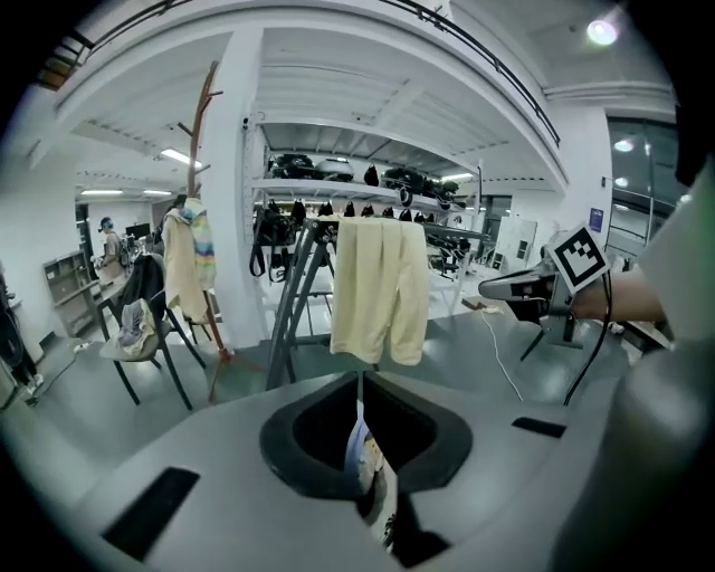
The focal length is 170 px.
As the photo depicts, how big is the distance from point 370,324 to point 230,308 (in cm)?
104.0

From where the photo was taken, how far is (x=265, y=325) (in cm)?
122.5

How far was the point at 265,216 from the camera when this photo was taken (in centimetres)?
90.2

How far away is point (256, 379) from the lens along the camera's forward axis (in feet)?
2.87

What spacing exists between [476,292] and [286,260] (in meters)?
3.65

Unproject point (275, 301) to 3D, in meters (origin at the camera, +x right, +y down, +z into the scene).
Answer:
(-0.627, 0.096, 1.224)

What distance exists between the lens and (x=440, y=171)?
1.53 metres

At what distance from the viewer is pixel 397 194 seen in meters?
1.13

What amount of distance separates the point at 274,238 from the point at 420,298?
0.95 metres

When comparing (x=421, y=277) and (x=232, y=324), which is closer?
(x=421, y=277)

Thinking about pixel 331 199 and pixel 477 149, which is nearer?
pixel 331 199

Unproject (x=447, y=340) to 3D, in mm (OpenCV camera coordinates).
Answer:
(818, 467, 1383)

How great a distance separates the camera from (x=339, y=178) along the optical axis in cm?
104.2

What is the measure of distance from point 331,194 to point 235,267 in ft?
3.57

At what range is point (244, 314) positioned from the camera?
1.03 metres

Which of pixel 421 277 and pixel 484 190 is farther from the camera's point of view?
pixel 484 190

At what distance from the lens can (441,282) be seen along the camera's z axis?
1749 millimetres
